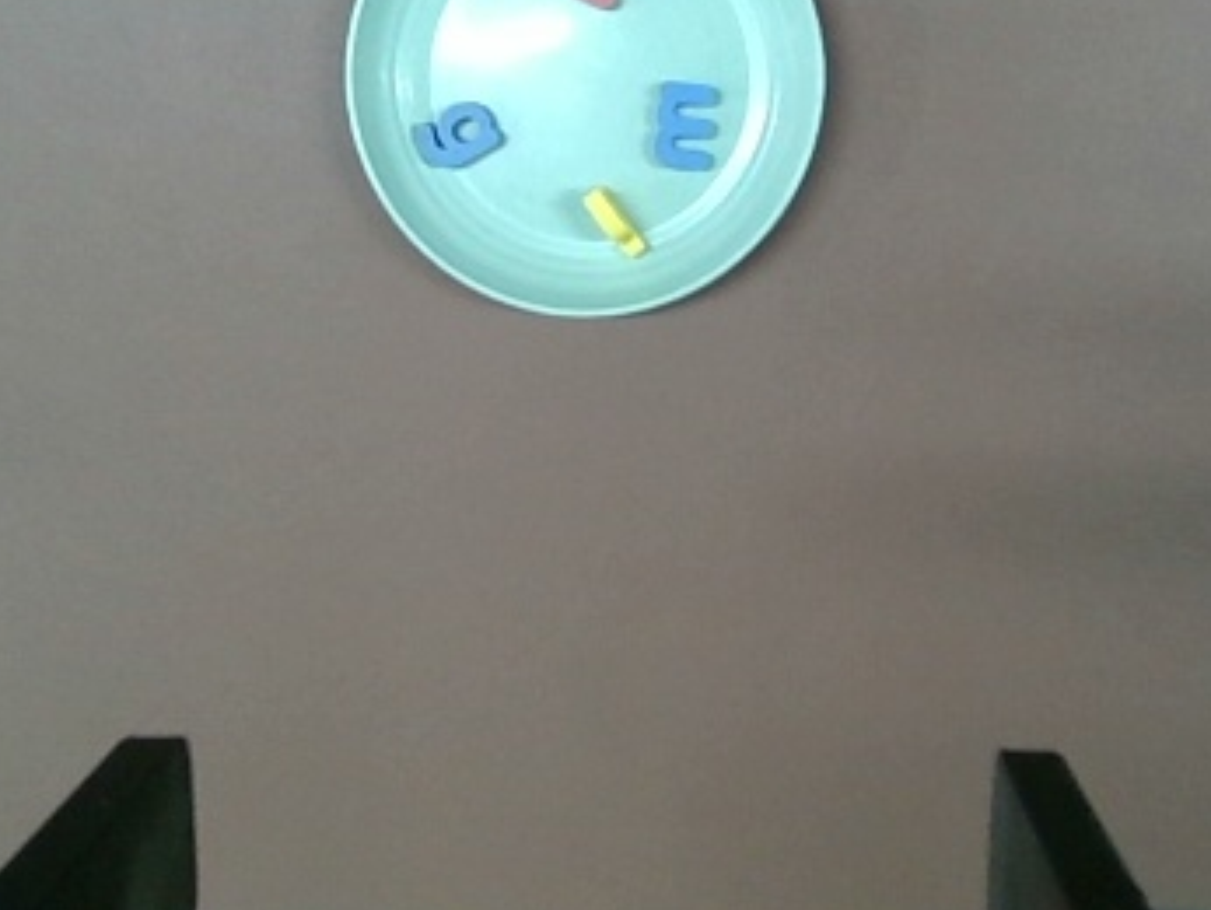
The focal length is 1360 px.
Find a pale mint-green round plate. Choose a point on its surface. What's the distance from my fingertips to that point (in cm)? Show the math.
Where the fingertips would meet: at (597, 815), depth: about 16.4 cm
Pale mint-green round plate: at (582, 50), depth: about 58.1 cm
Ahead = object depth - fingertip depth = 58.1 - 16.4 = 41.7 cm
Right of the fingertips: about -3.3 cm
Down from the fingertips: about -17.0 cm
Total distance = sqrt(ahead^2 + right^2 + down^2) = sqrt(41.7^2 + (-3.3)^2 + (-17.0)^2) = 45.2 cm
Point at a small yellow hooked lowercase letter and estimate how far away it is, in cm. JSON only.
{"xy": [596, 201], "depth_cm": 58.1}
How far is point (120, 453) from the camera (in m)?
0.615
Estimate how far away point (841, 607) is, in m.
0.615
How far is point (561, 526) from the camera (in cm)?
61.4
